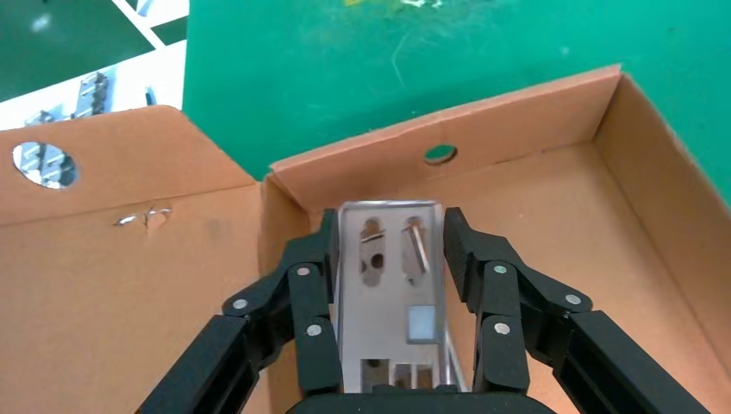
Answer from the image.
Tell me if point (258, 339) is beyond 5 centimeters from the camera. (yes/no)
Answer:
yes
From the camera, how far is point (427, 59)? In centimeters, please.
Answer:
26.2 centimeters
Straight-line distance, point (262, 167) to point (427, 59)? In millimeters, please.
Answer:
137 millimeters
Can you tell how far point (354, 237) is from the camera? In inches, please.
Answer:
6.4 inches
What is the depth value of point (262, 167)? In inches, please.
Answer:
10.0 inches
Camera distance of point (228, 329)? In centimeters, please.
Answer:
9.5 centimeters
